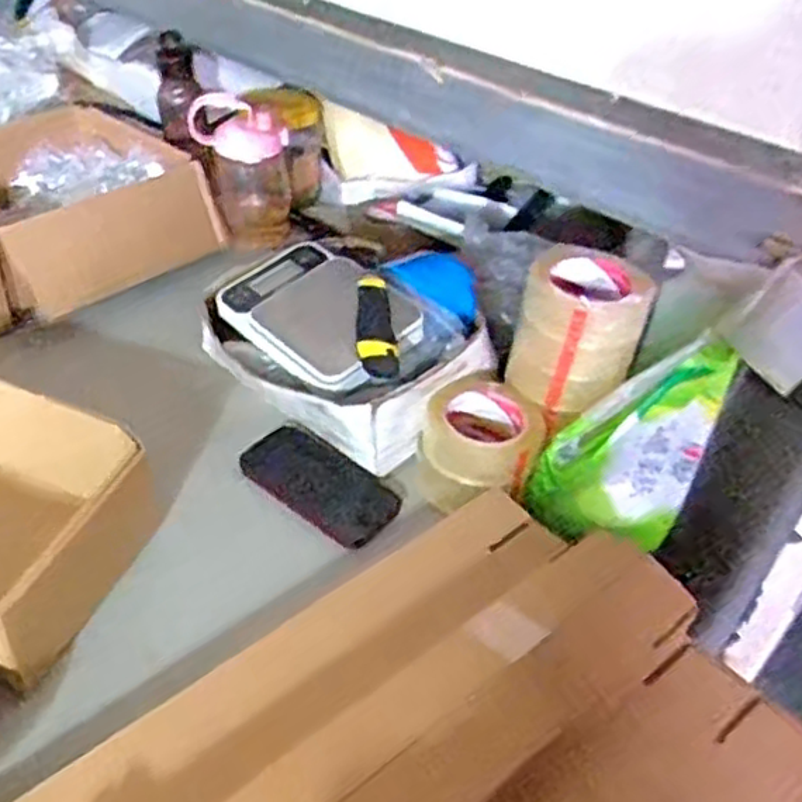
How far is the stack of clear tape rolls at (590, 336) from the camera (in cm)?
86.4
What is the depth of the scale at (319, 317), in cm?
94.5
